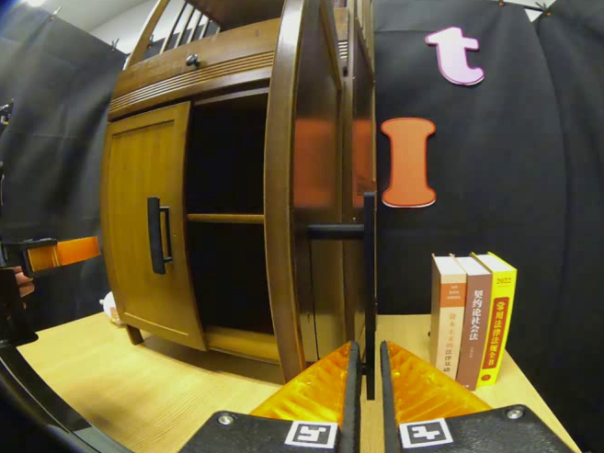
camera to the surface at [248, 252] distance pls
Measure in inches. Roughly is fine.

approx. 33 inches

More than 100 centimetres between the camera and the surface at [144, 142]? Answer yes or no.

no

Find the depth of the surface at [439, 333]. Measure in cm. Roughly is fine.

approx. 43 centimetres

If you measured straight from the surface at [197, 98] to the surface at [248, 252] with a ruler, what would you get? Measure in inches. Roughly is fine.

approx. 20 inches

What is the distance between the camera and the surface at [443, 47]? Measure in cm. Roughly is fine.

approx. 75 centimetres

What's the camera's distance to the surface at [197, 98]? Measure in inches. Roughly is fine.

approx. 18 inches

